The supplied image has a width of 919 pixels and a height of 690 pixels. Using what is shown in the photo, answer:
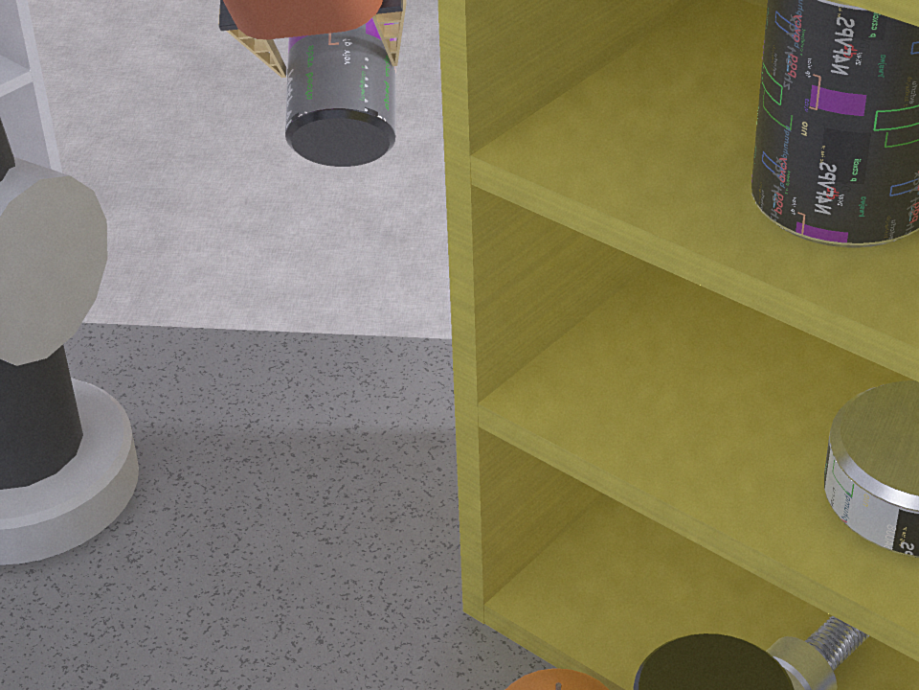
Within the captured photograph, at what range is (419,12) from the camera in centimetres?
276.7

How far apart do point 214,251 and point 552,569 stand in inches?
55.40

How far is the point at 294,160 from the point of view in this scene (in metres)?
2.438

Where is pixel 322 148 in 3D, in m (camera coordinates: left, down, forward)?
(0.093, -0.133, 1.175)

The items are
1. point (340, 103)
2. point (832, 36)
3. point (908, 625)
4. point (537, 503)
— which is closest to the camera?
point (832, 36)

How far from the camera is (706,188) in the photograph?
2.358 feet

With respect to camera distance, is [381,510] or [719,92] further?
[381,510]

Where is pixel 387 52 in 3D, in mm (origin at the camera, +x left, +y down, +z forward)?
(48, -195, 1159)

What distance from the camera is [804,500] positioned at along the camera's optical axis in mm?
772

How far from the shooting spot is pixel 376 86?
1.154 metres

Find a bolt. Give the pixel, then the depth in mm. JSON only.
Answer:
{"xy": [818, 655], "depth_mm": 836}

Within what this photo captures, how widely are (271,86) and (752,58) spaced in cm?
186.4

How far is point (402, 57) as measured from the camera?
2.658 metres

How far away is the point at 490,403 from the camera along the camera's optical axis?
83.0 centimetres

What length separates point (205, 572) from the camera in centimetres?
96.2

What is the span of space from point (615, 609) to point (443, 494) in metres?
0.140

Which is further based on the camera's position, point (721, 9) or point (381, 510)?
point (381, 510)

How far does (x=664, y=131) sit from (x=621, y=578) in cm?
27.9
